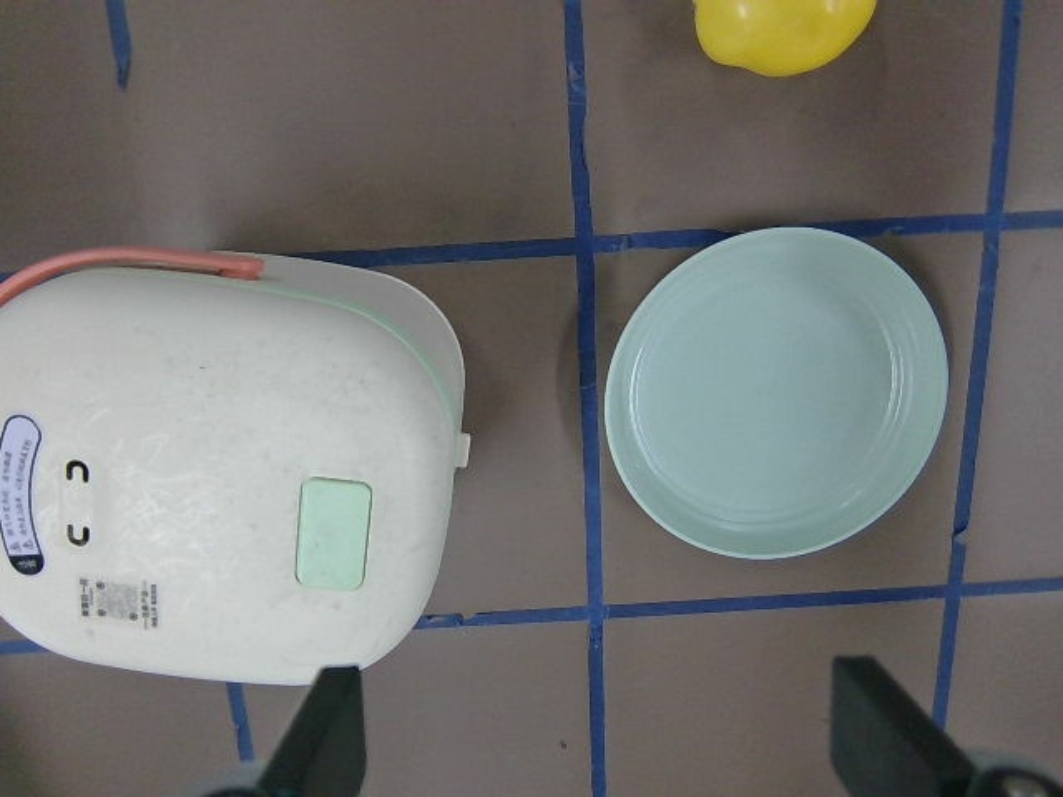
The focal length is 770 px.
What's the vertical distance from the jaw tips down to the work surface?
12.4 in
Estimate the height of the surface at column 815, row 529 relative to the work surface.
0.6 in
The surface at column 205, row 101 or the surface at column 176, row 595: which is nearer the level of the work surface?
the surface at column 205, row 101
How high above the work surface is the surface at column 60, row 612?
7.4 in
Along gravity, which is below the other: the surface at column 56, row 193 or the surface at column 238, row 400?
the surface at column 56, row 193
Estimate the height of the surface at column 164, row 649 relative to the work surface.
7.3 in
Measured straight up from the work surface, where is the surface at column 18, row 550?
7.4 in
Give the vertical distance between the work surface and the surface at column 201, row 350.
7.2 in
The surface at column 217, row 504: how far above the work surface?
7.4 in
